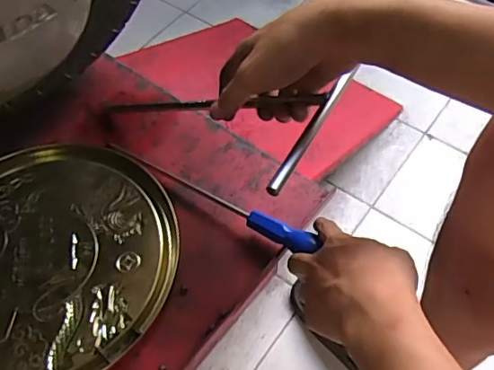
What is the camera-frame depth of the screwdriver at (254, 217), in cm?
53.0
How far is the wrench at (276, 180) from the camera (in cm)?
48.4
